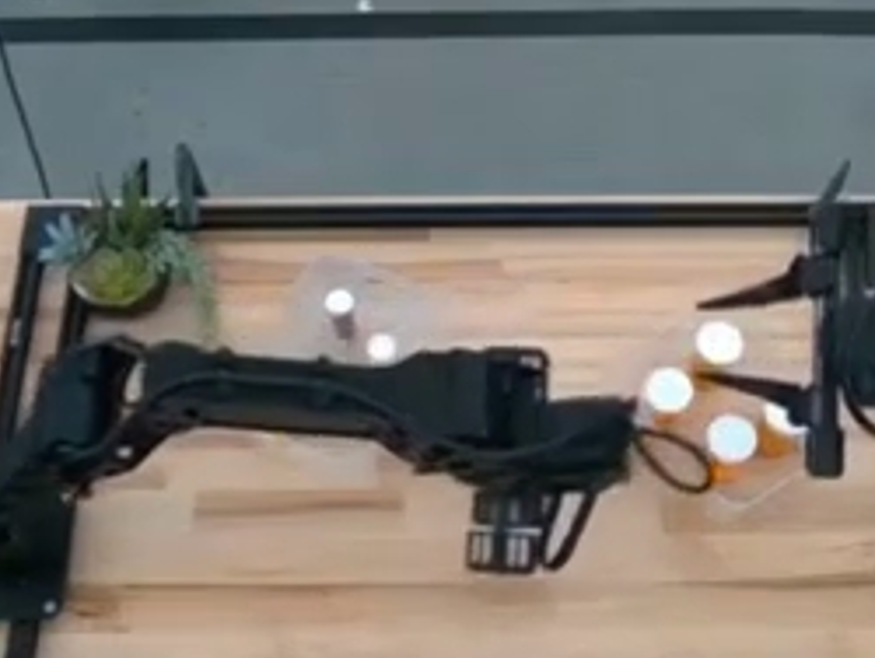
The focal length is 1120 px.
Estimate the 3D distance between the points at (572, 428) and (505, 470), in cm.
5.5
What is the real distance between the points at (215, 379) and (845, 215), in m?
0.42
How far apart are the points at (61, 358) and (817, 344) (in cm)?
50.3
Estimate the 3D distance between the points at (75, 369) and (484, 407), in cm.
26.9
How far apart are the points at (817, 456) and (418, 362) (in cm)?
26.7
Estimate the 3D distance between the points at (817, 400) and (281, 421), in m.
0.35
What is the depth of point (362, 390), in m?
0.72
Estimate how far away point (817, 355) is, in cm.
75.1
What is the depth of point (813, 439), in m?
0.73
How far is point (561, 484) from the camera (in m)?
0.85
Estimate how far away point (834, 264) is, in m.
0.75
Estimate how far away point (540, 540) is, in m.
0.88
